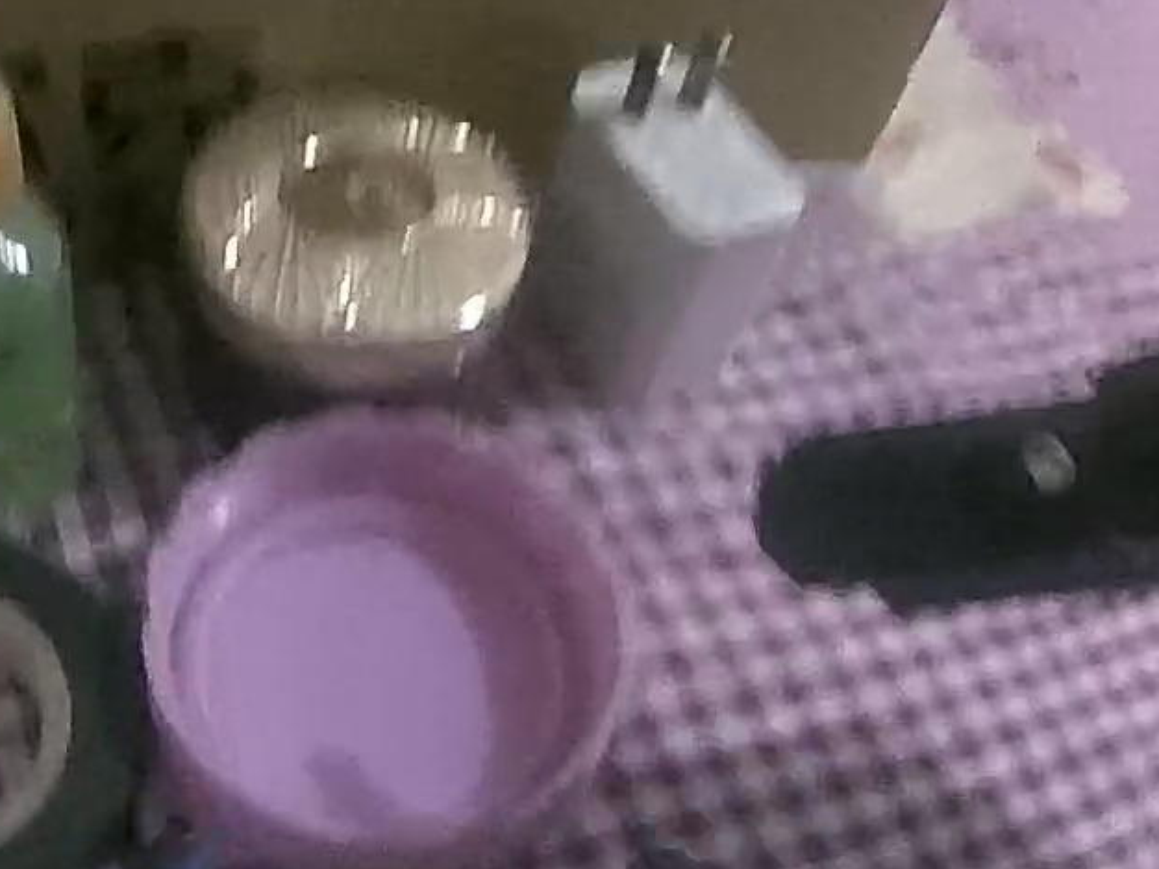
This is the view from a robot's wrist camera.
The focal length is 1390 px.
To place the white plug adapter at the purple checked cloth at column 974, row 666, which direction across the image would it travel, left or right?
right
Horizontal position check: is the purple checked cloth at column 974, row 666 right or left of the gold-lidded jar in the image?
right
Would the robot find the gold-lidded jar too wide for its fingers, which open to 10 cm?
no
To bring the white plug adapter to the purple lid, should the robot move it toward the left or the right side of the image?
left
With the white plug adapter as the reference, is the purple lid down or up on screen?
down
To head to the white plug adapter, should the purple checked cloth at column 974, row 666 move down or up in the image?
up
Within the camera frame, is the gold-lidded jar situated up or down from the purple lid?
up
